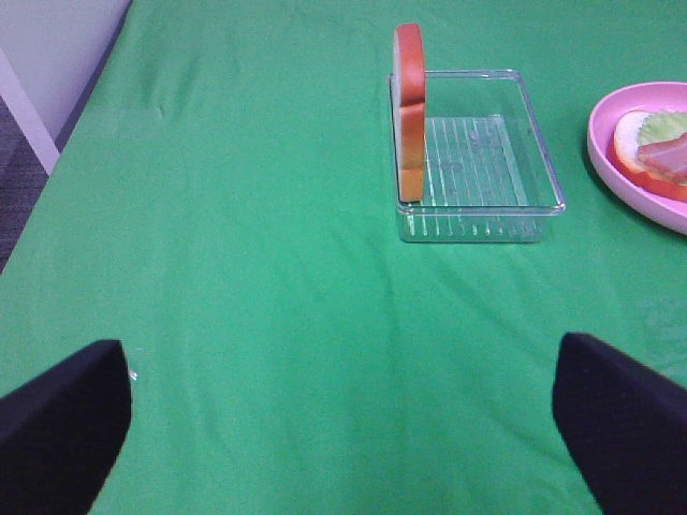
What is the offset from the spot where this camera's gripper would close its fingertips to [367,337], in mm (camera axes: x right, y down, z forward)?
(20, 47, 281)

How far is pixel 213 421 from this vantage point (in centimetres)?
36.2

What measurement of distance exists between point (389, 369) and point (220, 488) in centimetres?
13.6

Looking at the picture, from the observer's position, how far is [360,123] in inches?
22.28

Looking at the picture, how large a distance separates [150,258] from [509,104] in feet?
1.26

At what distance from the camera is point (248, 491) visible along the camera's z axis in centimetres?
33.4

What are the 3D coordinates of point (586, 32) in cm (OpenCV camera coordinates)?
(31.1, -25.5, 67.8)

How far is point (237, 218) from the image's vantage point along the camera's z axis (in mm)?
479

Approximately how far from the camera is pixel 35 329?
408mm

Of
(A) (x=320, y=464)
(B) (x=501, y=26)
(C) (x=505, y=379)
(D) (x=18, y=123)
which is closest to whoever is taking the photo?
(A) (x=320, y=464)

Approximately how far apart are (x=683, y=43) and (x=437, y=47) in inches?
11.99

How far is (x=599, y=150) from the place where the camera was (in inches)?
19.36

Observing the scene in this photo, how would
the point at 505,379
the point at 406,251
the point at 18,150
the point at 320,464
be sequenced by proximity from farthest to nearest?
the point at 18,150
the point at 406,251
the point at 505,379
the point at 320,464

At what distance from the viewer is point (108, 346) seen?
111 millimetres

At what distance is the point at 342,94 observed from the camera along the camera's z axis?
600mm

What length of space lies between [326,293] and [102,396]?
0.32m

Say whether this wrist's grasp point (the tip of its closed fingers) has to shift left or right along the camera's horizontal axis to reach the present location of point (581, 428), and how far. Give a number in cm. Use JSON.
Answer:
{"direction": "right", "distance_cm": 5.0}

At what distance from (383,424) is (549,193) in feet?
0.77

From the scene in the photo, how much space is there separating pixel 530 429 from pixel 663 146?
0.964ft

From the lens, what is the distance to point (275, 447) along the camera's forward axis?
350 mm

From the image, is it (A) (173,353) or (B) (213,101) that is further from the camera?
(B) (213,101)

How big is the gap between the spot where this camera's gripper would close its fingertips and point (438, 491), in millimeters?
256

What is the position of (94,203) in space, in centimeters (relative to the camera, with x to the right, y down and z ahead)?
(-22.8, -2.8, 49.3)

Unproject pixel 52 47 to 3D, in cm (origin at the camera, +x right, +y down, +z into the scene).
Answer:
(-30.6, -19.7, 56.6)

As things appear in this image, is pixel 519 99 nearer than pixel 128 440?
No

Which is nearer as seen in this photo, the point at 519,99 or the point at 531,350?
the point at 531,350

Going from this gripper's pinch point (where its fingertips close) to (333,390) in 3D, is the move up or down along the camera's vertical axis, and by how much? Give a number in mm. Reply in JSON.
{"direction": "down", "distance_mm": 79}
